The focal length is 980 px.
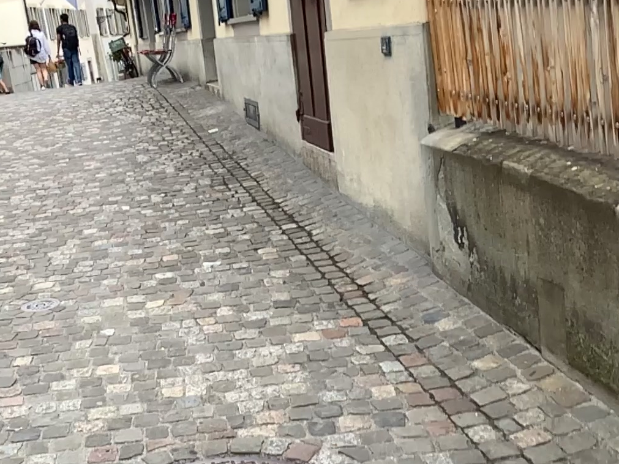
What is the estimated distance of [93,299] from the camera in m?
4.60

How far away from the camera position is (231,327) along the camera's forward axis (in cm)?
413

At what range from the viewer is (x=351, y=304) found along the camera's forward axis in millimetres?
4263

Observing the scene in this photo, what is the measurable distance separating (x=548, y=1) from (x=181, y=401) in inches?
69.9

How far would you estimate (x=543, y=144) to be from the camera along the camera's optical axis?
3.33 meters

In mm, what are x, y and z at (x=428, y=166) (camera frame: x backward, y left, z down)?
(-4248, -500, -272)

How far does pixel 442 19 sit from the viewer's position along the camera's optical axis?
3994mm

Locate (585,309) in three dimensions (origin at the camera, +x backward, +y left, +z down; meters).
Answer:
(-3.01, -0.81, 0.23)

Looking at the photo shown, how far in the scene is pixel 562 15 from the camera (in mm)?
3073

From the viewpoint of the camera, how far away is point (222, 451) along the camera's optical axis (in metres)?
3.05

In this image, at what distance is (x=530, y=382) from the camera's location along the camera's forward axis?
3.31 m

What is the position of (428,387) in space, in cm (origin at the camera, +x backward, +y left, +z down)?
(-341, -41, 54)

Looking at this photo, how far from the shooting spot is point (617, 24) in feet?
9.19
